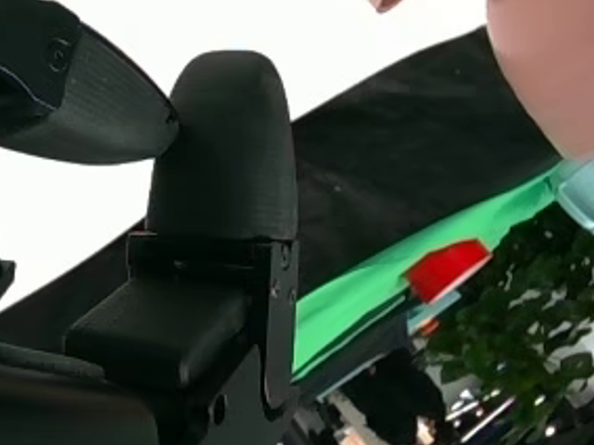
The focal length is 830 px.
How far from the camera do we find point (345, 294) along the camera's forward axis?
0.91 metres

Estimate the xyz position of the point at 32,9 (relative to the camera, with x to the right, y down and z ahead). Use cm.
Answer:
(-3.0, -2.4, 8.9)

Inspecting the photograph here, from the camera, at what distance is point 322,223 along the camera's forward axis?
0.86 m

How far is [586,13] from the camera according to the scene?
0.802 ft

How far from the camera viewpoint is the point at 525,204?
102.8 centimetres

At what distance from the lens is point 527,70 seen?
10.52 inches

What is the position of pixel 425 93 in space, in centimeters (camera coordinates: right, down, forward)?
(13.7, -14.2, 93.1)

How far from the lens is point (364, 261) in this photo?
86.7cm

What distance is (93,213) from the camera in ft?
1.71

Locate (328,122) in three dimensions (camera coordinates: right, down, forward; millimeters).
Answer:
(31, -105, 881)

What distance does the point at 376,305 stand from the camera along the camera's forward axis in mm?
1003

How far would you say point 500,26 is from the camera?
27.7 centimetres
